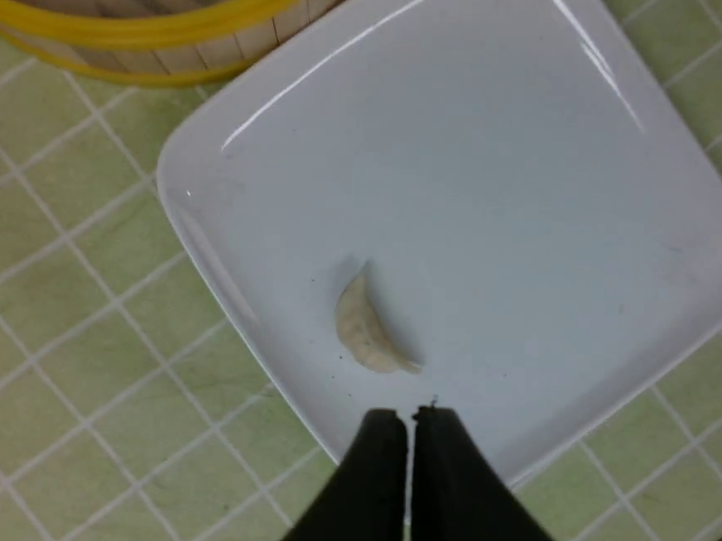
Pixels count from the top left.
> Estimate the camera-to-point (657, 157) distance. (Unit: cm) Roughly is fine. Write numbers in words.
thirty-eight centimetres
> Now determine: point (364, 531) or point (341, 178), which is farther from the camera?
point (341, 178)
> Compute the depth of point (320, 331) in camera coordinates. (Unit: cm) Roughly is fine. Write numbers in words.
thirty-seven centimetres
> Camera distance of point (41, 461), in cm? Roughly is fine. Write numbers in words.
thirty-seven centimetres
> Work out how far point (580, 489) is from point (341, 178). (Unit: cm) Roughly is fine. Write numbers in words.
twenty centimetres
